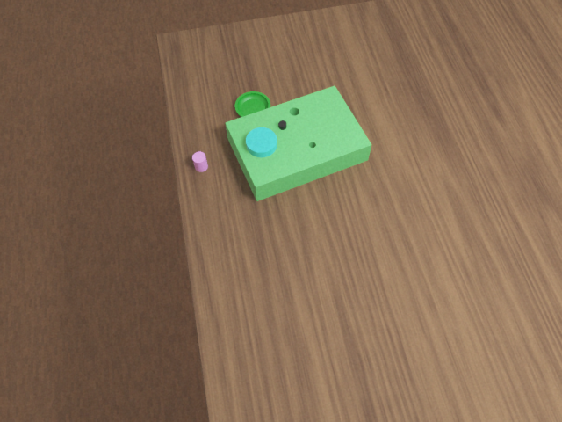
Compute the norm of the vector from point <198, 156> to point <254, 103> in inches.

6.0 inches

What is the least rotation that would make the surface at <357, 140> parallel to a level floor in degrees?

0°

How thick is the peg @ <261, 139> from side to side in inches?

1.9 inches

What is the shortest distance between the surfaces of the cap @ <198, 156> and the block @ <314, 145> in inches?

1.9 inches

